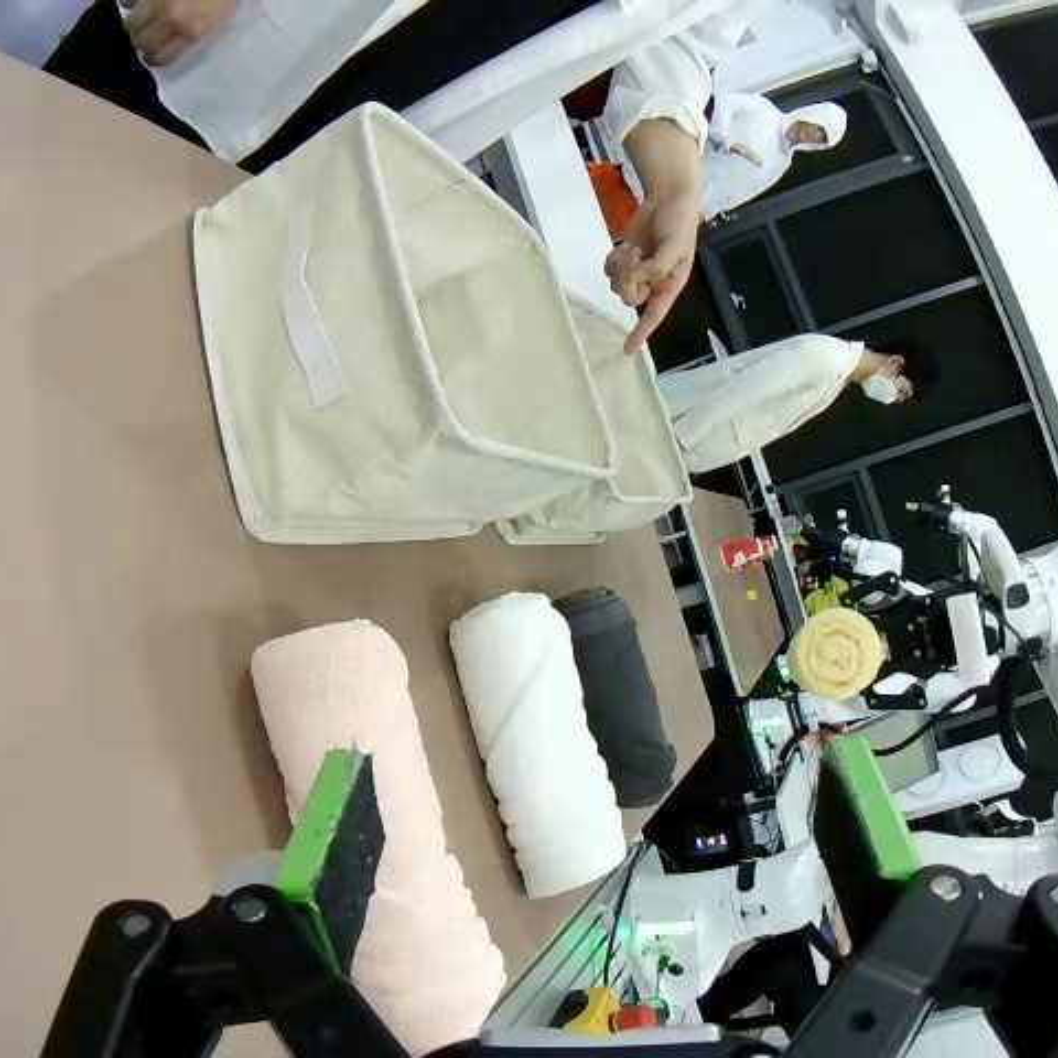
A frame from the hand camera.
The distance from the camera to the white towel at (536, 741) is 528 mm.
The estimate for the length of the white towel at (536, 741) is 209 mm.
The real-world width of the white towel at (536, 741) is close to 77 mm.
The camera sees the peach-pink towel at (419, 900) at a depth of 338 mm.
